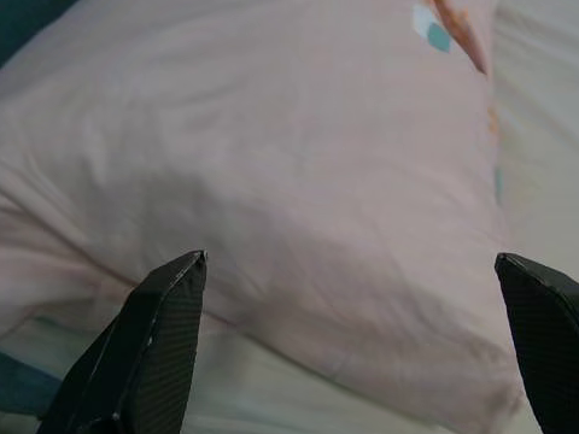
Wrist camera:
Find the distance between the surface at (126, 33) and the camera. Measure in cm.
27.8 cm
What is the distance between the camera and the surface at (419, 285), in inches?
8.4 in
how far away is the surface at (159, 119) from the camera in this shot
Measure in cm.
24.0 cm
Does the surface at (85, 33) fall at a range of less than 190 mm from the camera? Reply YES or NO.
NO
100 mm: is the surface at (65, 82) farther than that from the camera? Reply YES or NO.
YES
